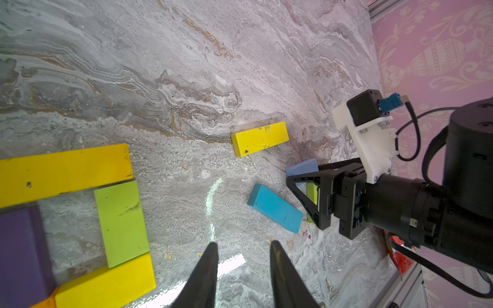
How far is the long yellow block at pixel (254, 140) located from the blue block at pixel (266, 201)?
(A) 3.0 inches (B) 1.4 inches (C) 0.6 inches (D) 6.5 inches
A

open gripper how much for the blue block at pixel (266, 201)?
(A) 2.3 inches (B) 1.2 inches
B

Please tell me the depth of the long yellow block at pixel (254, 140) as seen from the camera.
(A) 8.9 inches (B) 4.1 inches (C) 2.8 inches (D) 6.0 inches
A

